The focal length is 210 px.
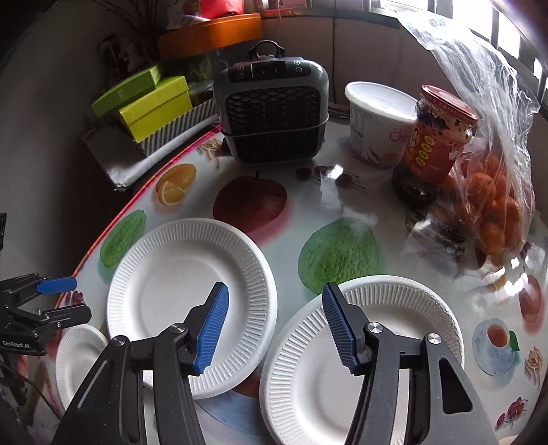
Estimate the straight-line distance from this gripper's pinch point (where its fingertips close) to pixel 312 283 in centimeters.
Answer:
6.1

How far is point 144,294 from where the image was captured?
0.187 metres

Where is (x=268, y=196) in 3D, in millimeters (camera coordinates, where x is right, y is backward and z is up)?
(-6, -237, 40)

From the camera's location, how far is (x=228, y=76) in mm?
155

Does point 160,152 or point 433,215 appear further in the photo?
point 160,152

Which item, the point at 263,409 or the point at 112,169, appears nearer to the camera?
the point at 263,409

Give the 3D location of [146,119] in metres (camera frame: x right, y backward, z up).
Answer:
(-0.253, -0.317, 0.224)

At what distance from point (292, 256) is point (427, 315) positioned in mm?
138

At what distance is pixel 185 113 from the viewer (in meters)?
0.376

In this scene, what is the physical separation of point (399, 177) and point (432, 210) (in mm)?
62

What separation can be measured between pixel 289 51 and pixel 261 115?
39.4 centimetres

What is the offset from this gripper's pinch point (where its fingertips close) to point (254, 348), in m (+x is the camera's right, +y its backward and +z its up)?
(-0.016, -0.020, -0.056)

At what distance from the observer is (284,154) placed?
0.783 ft

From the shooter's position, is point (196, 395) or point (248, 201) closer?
point (196, 395)

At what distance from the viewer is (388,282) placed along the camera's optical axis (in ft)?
0.486

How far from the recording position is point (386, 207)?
8.47 inches

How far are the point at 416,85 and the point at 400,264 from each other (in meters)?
0.394

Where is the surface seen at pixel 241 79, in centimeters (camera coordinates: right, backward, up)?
(-3.0, -15.5, 14.0)

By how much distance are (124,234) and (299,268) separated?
0.230 m

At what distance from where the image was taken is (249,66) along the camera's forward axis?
5.97 inches

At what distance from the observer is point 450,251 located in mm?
177

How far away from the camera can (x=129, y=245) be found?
223 millimetres

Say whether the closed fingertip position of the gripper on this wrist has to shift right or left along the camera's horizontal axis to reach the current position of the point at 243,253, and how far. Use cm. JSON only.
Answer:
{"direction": "left", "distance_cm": 2.9}

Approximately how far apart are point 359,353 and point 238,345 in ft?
0.391

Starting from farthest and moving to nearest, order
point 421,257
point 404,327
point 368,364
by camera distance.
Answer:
point 421,257
point 404,327
point 368,364

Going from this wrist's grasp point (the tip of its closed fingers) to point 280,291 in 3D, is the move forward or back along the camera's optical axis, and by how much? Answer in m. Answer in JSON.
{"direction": "forward", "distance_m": 0.050}

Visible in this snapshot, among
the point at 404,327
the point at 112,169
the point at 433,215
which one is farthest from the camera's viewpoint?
the point at 112,169
